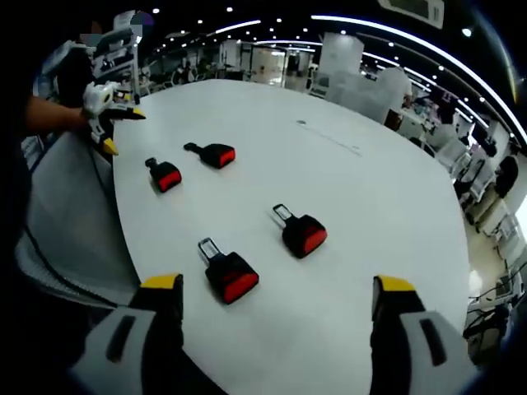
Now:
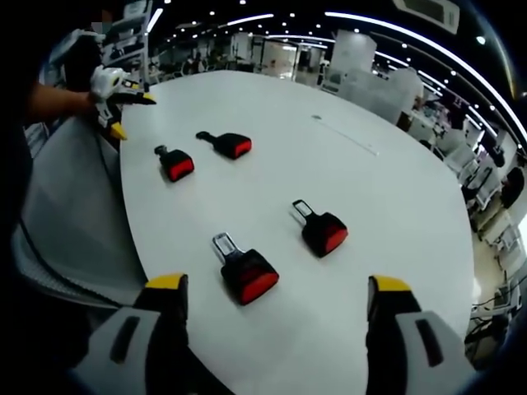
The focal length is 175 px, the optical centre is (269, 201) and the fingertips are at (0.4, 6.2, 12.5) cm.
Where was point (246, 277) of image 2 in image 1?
[228, 278]
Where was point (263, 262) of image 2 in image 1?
[244, 263]
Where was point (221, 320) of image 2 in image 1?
[209, 320]
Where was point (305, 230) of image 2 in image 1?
[284, 233]
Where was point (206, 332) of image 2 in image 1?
[197, 333]
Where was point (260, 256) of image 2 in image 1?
[241, 258]
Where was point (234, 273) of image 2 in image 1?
[217, 275]
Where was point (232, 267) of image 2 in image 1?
[215, 269]
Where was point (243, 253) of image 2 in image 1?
[225, 255]
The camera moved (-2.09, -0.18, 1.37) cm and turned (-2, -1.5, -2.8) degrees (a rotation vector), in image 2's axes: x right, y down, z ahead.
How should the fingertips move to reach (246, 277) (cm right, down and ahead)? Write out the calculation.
Same point in image 1: (228, 278)
Lens distortion: too large to triangulate
Depth ≈ 15.9 cm
Right of the camera ≈ -2.3 cm
Down from the camera ≈ 7.5 cm
Offset = (right, down, depth) − fingertips = (-2.3, 7.5, 15.9) − (0.4, 6.2, 12.5) = (-2.7, 1.3, 3.4) cm
Would closing now pinch that exact spot? no
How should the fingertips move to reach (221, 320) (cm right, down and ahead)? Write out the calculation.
Same point in image 1: (209, 320)
Lens distortion: too large to triangulate
Depth ≈ 14.6 cm
Right of the camera ≈ -5.0 cm
Down from the camera ≈ 12.5 cm
Offset = (right, down, depth) − fingertips = (-5.0, 12.5, 14.6) − (0.4, 6.2, 12.5) = (-5.4, 6.3, 2.1) cm
Would closing now pinch that exact spot? no
